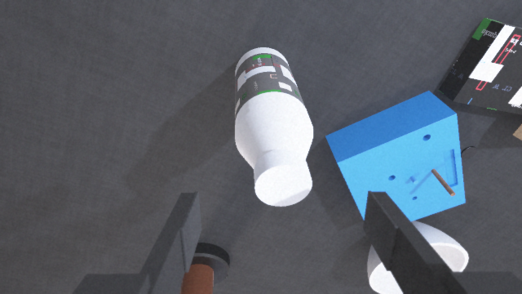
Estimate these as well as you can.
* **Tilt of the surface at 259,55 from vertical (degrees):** 0
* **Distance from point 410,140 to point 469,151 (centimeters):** 13.1
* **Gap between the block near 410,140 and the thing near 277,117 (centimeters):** 7.5
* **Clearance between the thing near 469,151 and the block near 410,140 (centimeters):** 2.3
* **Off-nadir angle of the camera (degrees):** 37
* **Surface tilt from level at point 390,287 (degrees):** 79
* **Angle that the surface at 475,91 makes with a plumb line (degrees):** 90
